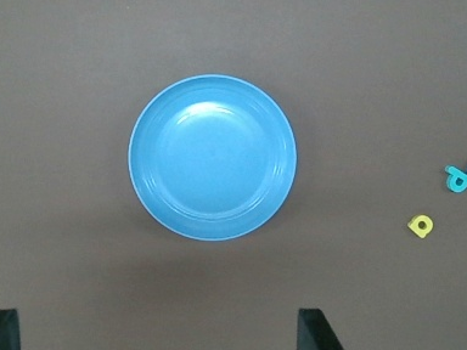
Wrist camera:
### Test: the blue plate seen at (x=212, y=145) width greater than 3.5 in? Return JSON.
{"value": true}

